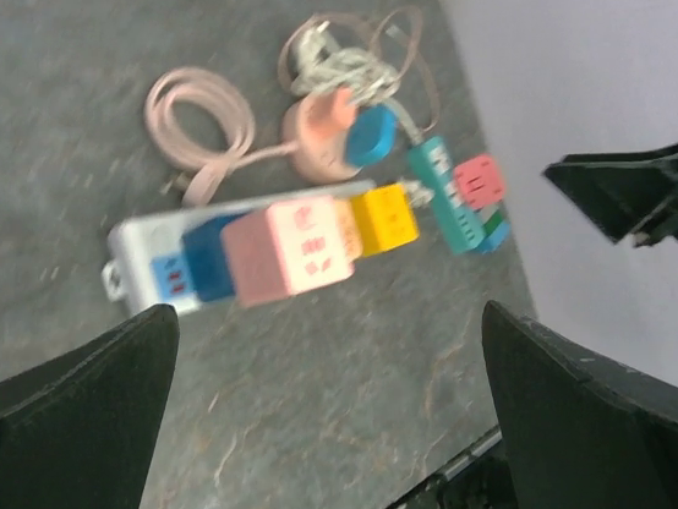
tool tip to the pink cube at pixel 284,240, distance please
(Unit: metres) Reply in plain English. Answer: The pink cube at pixel 284,240 sits 0.193 meters from the gripper's fingertips.
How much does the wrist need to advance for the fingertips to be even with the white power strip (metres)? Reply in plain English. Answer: To be level with the white power strip, the gripper must still advance 0.178 meters.
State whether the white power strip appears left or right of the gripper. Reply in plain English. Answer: With respect to the fingers, the white power strip is located on the left.
